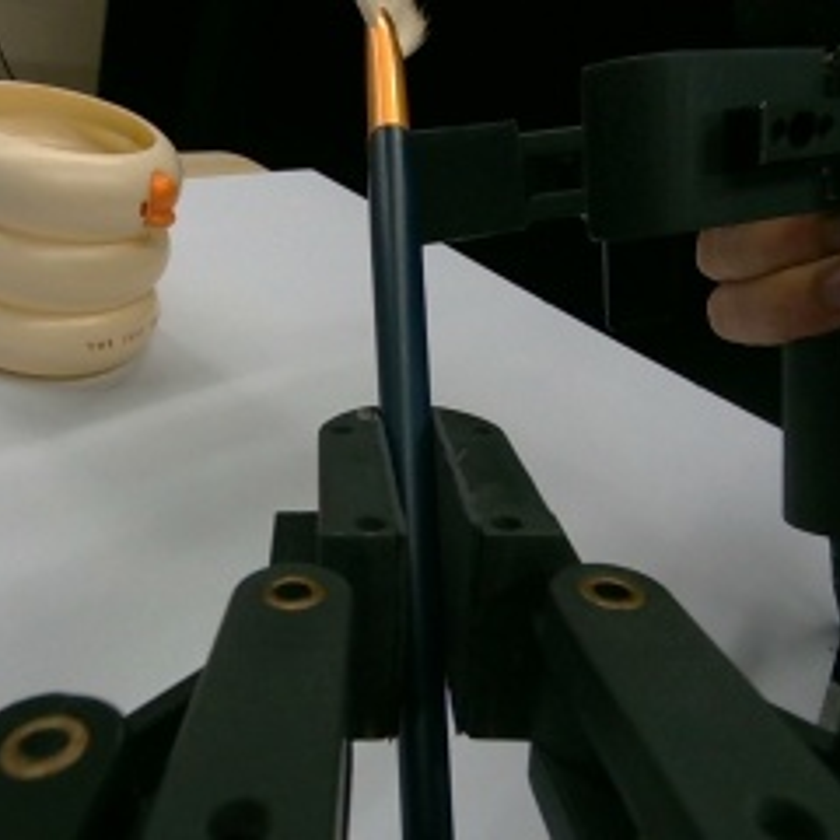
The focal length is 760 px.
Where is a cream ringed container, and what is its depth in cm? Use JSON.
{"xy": [43, 229], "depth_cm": 28.3}
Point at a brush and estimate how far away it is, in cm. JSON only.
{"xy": [400, 351], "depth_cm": 10.5}
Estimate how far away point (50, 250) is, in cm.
29.1
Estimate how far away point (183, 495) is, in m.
0.297
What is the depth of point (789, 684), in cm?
30.7
